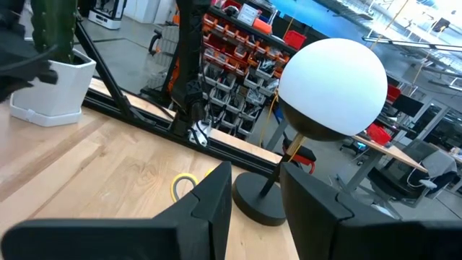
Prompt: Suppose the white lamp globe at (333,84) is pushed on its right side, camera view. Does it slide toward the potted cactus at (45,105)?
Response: yes

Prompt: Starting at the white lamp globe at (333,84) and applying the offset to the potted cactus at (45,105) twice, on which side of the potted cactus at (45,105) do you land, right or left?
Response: left

